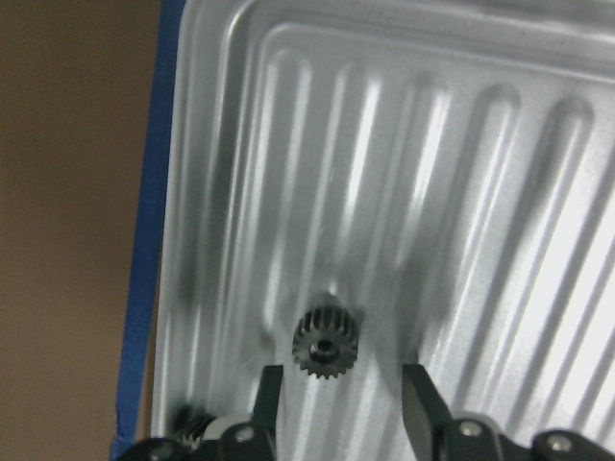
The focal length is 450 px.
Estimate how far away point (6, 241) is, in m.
0.167
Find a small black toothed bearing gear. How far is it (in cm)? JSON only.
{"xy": [325, 341], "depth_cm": 14.8}
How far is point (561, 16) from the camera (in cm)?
11.9
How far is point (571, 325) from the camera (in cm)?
14.5
